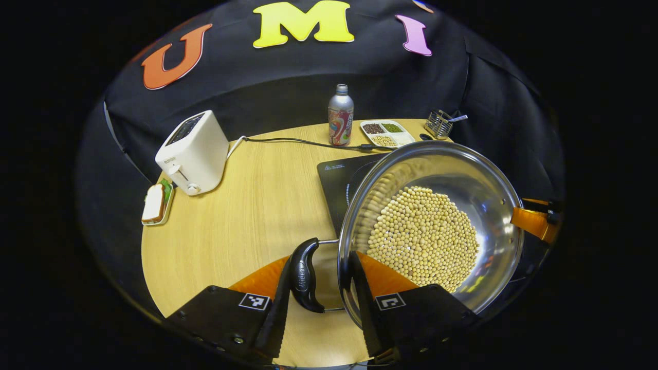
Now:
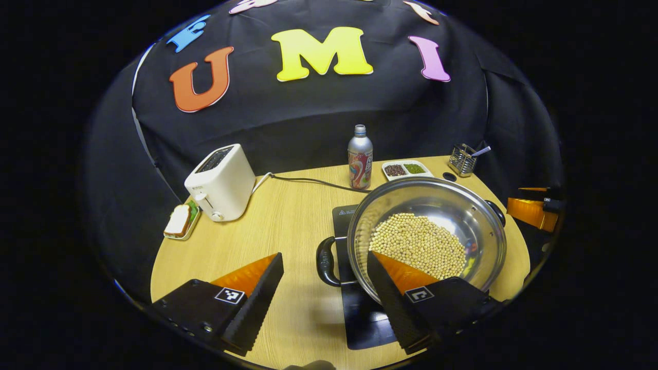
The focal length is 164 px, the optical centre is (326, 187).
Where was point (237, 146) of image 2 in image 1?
[208, 112]
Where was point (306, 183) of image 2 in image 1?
[284, 142]
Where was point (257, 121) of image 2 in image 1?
[229, 85]
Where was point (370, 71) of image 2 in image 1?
[351, 39]
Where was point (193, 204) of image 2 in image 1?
[165, 181]
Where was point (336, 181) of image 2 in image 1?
[315, 139]
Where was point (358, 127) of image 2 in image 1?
[339, 86]
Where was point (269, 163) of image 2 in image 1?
[242, 126]
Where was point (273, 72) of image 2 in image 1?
[250, 40]
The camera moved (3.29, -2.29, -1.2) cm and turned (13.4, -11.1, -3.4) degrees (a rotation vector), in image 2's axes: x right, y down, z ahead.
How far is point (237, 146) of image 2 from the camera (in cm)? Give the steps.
In image 1: (208, 112)
Lens distortion: too large to triangulate
Estimated depth ≈ 44.4 cm
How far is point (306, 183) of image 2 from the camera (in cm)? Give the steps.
In image 1: (284, 142)
Lens distortion: too large to triangulate
Estimated depth ≈ 51.1 cm
